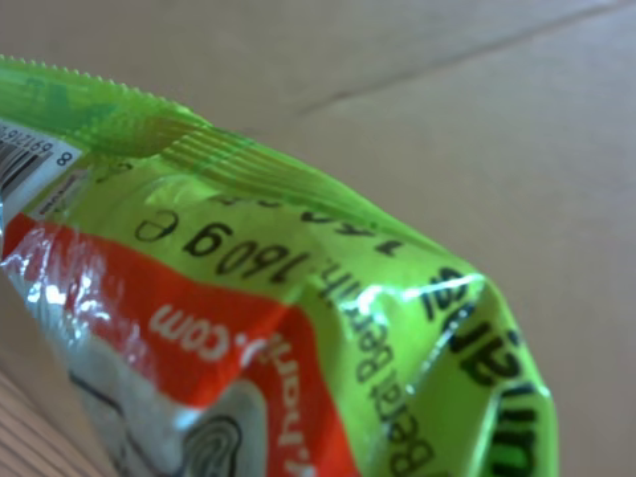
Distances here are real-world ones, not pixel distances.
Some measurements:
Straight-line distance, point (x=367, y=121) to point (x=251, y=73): 6.1 cm.
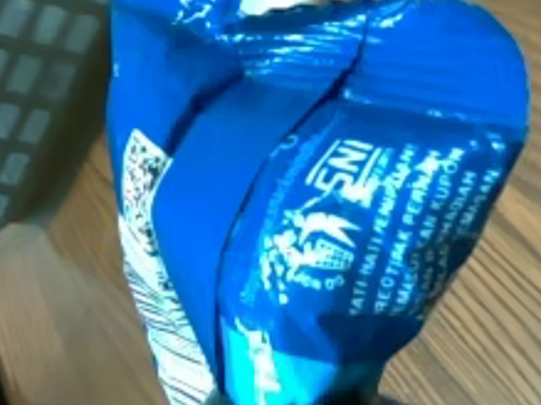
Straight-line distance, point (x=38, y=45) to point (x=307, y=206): 44.7 cm.
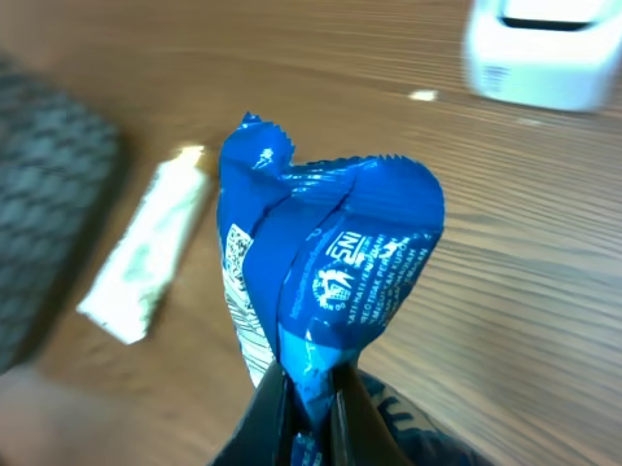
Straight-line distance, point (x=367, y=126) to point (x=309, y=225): 32.3 cm.
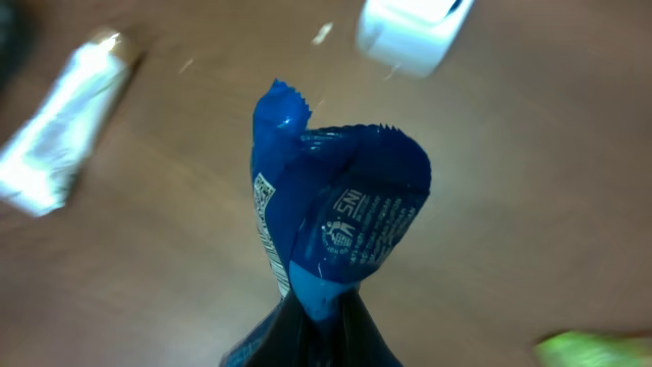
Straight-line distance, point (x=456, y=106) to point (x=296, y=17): 20.5 cm.
